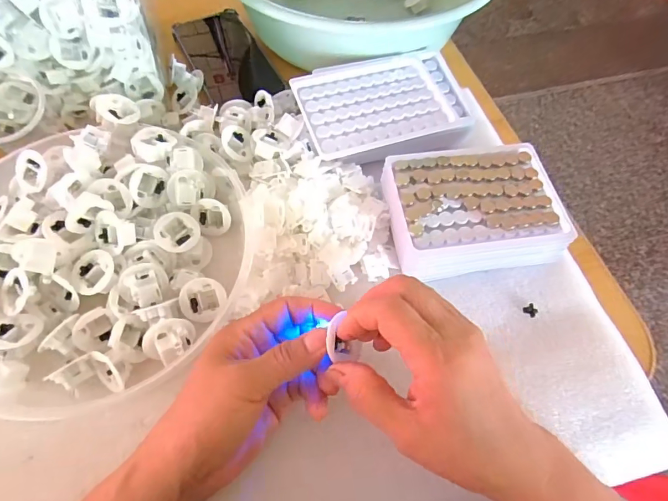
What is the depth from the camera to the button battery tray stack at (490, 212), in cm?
34.3
